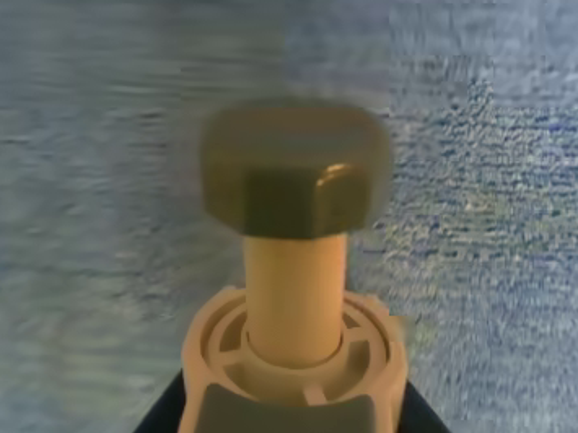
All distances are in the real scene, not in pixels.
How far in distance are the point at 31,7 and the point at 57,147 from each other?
0.121 feet

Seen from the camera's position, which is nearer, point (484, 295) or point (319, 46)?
point (319, 46)

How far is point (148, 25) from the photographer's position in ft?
0.423

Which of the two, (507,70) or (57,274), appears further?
(57,274)

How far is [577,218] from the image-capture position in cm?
13.8

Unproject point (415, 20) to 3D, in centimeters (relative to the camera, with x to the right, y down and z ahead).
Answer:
(3.0, -4.6, 12.4)

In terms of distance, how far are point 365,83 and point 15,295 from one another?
0.125 m

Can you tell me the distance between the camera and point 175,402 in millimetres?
91

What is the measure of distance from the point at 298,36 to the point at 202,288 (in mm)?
76

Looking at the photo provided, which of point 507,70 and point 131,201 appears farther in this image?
point 131,201

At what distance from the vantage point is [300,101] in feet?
0.434

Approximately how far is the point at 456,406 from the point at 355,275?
0.053 metres

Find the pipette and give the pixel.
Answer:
(293, 225)

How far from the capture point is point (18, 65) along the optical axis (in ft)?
0.449

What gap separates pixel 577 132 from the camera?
0.425 feet

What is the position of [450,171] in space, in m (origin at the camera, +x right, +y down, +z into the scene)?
(0.041, -0.012, 0.136)

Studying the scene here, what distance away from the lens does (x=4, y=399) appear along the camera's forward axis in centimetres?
18.3

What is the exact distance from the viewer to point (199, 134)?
13.8cm
